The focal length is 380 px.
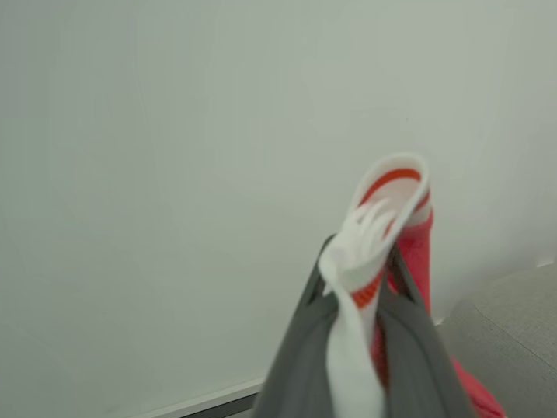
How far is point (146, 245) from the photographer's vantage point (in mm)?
620

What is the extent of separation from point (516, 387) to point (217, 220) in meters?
0.515

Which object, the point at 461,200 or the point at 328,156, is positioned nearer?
the point at 328,156

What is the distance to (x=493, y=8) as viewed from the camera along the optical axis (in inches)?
26.02

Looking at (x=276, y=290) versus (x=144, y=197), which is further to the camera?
(x=276, y=290)

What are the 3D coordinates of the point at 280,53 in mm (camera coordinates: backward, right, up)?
(-583, 4, 234)

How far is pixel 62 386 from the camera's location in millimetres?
653

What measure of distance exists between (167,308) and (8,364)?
229mm

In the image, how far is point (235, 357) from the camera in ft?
2.451

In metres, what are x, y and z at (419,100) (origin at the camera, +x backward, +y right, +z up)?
(-0.682, 0.264, 0.206)

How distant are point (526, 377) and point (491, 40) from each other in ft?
2.026

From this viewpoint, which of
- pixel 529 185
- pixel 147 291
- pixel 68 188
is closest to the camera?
pixel 68 188

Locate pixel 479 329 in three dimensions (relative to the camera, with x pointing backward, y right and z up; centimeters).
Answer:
(-55.2, 31.8, -19.4)

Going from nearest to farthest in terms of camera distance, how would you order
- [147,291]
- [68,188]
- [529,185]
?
[68,188]
[147,291]
[529,185]

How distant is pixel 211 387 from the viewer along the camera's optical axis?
2.471 feet

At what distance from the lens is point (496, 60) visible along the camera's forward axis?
70.3 centimetres

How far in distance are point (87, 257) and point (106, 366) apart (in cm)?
19.9

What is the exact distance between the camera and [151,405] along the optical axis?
0.721m

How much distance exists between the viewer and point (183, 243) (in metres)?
0.638

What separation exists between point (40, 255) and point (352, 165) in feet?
1.615

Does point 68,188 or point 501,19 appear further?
point 501,19

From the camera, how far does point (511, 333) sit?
1.671 feet

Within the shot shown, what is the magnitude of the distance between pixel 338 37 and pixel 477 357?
1.813 feet
